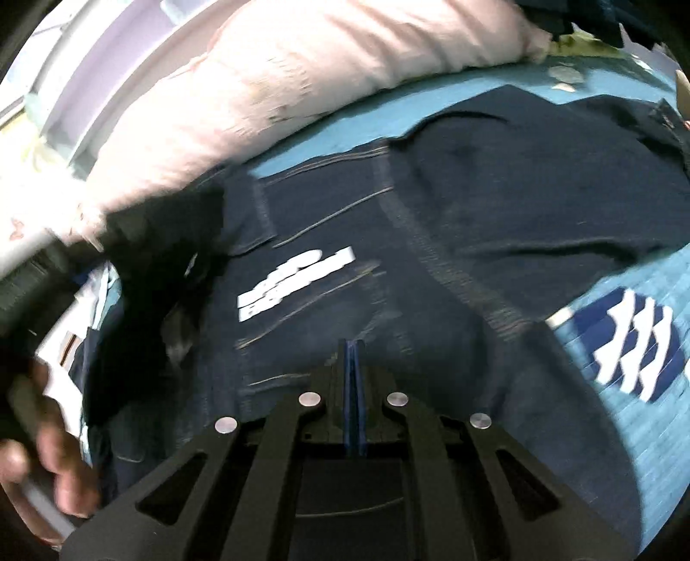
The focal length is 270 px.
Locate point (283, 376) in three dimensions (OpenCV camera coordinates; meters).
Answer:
(-0.039, 0.060, 0.157)

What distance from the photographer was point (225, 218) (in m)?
0.257

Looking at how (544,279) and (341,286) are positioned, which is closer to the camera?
(544,279)

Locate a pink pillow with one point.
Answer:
(302, 78)

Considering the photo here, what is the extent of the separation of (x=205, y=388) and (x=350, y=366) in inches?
5.82

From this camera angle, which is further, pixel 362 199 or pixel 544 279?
pixel 362 199

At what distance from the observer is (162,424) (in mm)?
175

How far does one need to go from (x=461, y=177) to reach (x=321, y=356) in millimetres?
146

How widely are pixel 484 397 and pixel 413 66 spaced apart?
1.219 feet

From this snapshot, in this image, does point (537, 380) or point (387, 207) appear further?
point (387, 207)

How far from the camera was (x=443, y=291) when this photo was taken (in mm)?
133

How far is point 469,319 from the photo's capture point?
0.387ft

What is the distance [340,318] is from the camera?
15.7 centimetres

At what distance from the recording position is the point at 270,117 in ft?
0.921

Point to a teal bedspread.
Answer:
(647, 389)

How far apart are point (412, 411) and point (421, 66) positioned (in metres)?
0.382

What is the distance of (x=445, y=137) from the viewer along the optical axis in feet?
0.582

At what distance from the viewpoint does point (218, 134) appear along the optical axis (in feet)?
0.920

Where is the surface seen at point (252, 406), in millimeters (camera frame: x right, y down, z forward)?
(-62, 84, 156)
